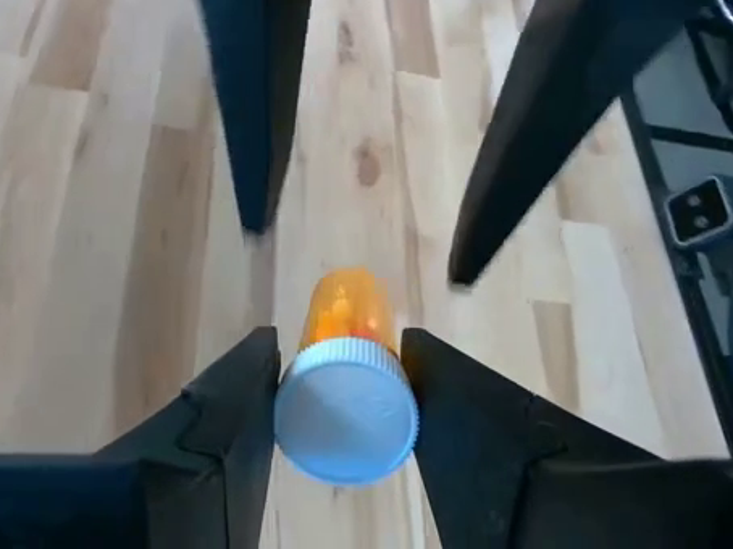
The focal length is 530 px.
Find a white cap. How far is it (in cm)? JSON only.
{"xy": [346, 401], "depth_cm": 8.6}
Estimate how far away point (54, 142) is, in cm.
33.3
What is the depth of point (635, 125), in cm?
47.8
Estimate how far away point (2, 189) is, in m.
0.31
